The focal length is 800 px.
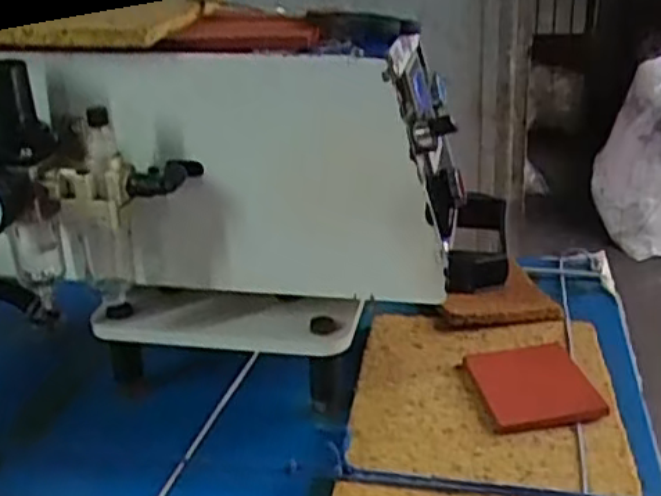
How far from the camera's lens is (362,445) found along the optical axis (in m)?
0.523

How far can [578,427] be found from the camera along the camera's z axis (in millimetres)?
528

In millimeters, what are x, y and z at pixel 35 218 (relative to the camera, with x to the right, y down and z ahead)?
(-183, -18, 501)

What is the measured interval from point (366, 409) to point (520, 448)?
108 millimetres

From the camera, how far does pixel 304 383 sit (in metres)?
0.574

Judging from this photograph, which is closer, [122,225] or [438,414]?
[122,225]

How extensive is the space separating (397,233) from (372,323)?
185 mm

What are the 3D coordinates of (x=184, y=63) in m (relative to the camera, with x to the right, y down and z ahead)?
(-0.085, -0.108, 0.469)

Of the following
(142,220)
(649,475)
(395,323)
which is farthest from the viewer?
(395,323)

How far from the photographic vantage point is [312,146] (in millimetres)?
469

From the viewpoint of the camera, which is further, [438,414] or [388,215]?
[438,414]

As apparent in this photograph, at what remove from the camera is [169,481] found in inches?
19.98

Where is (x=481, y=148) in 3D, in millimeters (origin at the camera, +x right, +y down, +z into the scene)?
(320, -210, 1687)

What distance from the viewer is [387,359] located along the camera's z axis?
620 millimetres

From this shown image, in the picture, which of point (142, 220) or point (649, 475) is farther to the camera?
point (142, 220)

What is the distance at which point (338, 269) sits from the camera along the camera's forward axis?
0.526 meters

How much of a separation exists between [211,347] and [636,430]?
0.297 metres

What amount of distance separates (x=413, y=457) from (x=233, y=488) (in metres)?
0.116

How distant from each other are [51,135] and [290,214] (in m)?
0.158

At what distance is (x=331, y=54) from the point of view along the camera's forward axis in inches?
18.75

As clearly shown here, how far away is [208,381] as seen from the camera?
57.0 centimetres

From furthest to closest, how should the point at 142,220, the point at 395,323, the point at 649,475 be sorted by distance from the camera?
the point at 395,323 > the point at 142,220 > the point at 649,475

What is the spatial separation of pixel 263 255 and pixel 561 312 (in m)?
0.273
